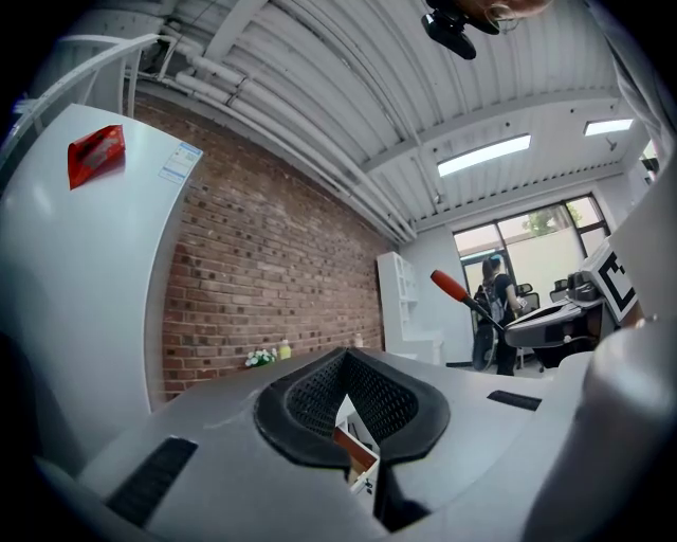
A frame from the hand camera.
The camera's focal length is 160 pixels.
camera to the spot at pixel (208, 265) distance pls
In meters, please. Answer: 0.74 m
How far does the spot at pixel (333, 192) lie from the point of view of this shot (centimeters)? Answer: 184 cm
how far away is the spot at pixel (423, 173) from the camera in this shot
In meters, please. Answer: 1.85 m
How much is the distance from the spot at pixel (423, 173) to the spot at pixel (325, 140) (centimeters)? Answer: 146 cm
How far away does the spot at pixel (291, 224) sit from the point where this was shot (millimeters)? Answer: 1257 mm
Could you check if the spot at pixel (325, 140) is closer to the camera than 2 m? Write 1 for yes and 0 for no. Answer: 1
